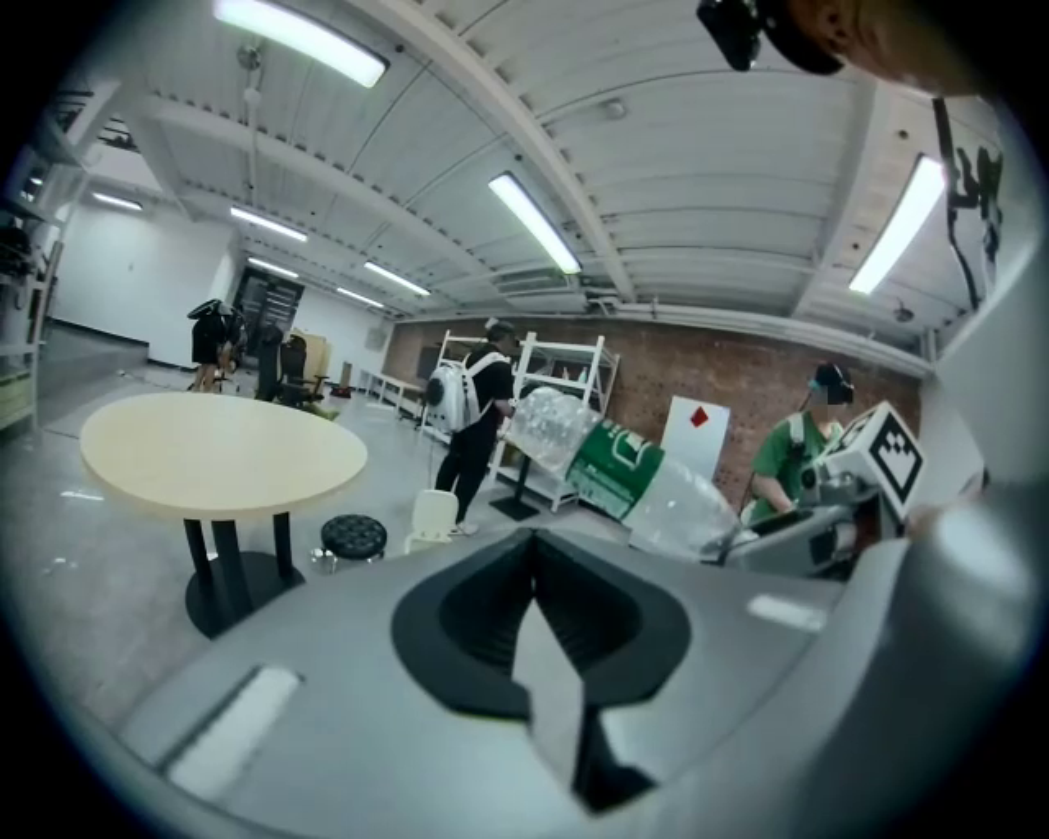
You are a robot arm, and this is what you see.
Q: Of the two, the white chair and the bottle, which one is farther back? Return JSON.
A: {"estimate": "white chair"}
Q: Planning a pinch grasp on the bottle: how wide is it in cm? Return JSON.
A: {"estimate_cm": 6.0}
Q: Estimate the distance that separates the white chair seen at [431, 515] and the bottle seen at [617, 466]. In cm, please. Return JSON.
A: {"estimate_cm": 96.9}
